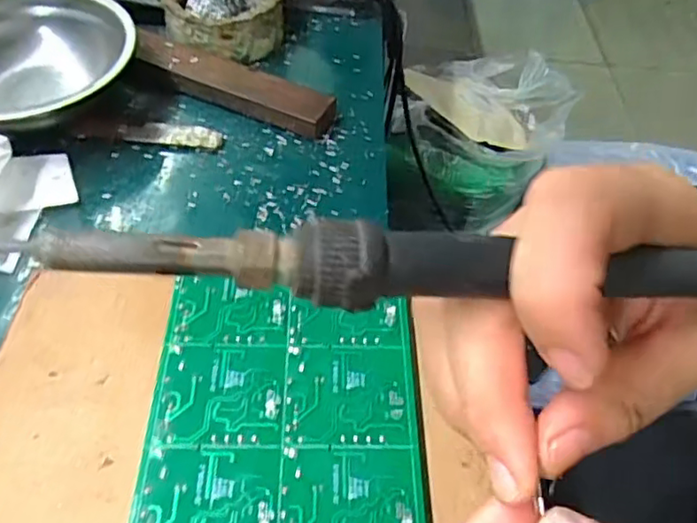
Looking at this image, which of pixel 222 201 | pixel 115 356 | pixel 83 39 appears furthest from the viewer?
pixel 83 39

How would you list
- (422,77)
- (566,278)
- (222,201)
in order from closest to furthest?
(566,278), (222,201), (422,77)

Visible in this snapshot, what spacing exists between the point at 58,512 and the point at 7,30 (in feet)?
1.026

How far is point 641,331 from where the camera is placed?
0.162 meters

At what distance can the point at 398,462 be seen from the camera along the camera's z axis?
23.8 cm

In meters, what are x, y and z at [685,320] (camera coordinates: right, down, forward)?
(0.087, 0.015, 0.158)

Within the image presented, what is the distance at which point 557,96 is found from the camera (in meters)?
0.850

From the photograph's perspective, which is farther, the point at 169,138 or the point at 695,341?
the point at 169,138

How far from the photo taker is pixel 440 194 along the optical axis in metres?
0.700

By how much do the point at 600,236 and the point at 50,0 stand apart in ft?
1.351

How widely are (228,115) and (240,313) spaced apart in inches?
7.03

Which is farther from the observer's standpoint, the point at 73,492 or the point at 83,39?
the point at 83,39

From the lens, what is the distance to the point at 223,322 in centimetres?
27.5

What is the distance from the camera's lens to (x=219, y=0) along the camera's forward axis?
1.455ft

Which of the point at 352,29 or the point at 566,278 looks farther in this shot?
the point at 352,29

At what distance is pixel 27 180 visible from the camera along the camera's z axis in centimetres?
35.1

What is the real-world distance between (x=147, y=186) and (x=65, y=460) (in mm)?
172

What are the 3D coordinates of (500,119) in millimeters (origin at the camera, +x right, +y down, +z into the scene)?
(210, -196, 846)

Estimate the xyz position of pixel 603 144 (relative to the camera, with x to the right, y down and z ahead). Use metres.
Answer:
(0.415, -0.191, 0.993)

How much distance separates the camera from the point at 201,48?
1.413ft

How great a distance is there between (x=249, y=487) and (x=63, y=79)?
304 mm

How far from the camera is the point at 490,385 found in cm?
14.5

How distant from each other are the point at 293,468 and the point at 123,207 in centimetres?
19.3
